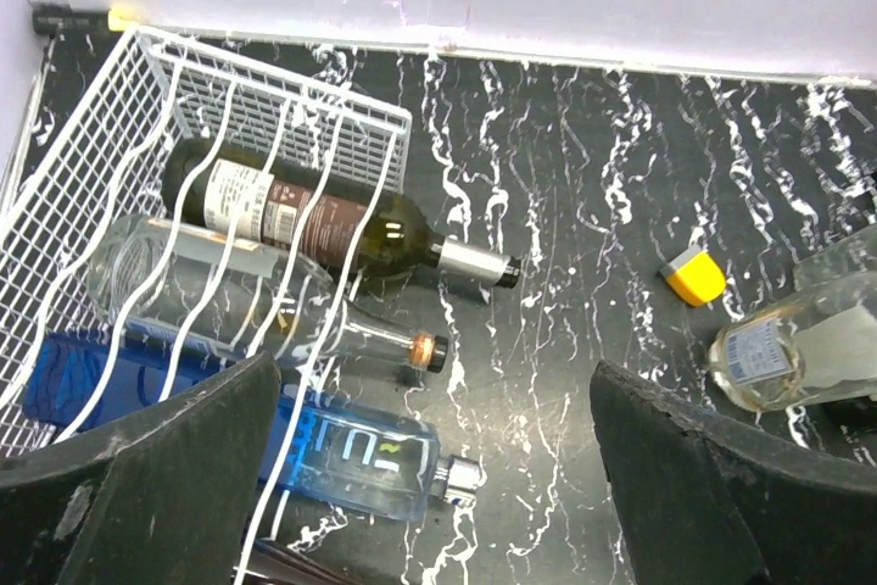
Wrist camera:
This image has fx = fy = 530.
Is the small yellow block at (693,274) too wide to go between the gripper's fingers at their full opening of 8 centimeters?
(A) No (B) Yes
A
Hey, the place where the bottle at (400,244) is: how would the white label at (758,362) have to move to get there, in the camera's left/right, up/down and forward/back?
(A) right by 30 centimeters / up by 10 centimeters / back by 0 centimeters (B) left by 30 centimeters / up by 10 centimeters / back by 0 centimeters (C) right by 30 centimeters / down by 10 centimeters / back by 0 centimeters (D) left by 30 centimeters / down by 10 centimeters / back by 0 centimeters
B
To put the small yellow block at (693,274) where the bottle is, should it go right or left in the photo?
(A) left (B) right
A
